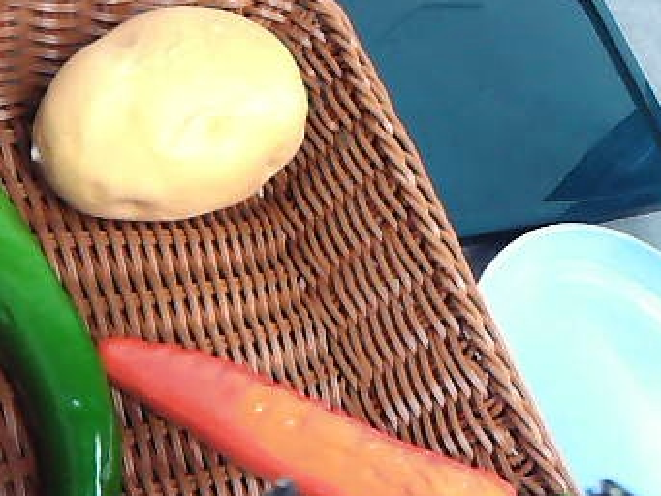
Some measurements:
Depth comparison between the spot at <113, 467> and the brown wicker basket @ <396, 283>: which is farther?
The brown wicker basket @ <396, 283>.

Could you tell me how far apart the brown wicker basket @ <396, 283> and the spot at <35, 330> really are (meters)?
Approx. 0.122 meters.

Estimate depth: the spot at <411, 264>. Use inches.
Approx. 12.4 inches.

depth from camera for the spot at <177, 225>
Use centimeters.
Approx. 32.8 centimeters.

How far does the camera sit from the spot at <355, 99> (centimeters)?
Approx. 33.5 centimeters.

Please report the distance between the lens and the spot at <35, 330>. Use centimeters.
Approx. 25.9 centimeters.

